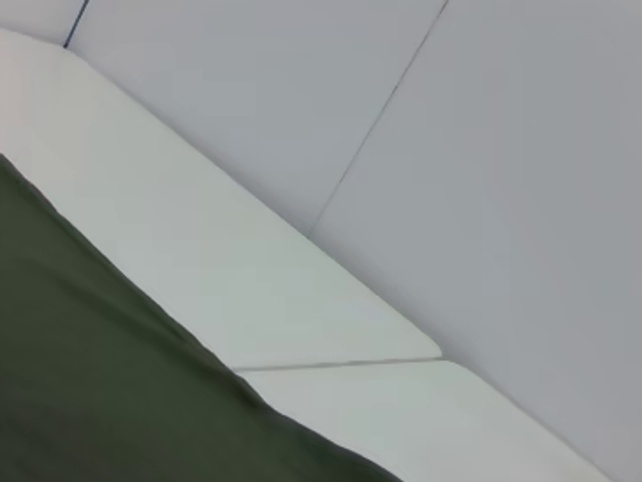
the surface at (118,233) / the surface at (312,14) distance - 37.6 cm
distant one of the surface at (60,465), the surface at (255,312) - The surface at (255,312)
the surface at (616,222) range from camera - 88.5 cm
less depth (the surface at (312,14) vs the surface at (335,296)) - The surface at (335,296)
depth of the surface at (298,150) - 104.5 cm
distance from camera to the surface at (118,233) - 76.2 cm
